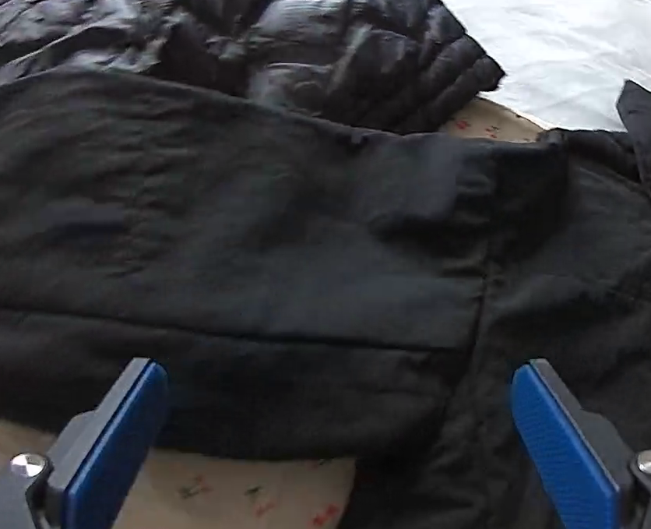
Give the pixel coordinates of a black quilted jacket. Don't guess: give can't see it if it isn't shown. column 262, row 29
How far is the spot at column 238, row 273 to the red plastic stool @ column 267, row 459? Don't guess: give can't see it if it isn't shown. can't see it
